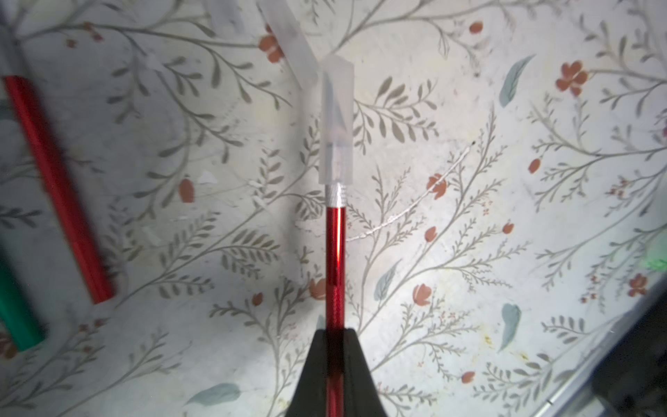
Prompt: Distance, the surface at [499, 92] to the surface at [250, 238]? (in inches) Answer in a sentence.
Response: Measured in 3D, the distance from the surface at [499, 92] to the surface at [250, 238] is 6.0in.

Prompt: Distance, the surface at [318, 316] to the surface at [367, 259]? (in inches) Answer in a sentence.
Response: Measured in 3D, the distance from the surface at [318, 316] to the surface at [367, 259] is 1.5in.

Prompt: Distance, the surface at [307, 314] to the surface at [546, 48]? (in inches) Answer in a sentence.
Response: Measured in 3D, the distance from the surface at [307, 314] to the surface at [546, 48] is 7.5in.

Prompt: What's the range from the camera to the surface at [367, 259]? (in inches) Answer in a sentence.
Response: The range from the camera to the surface at [367, 259] is 4.9in.

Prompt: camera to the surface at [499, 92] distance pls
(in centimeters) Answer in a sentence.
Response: From the viewpoint of this photo, the surface at [499, 92] is 12.8cm away.

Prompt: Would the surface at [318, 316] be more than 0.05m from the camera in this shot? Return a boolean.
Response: True

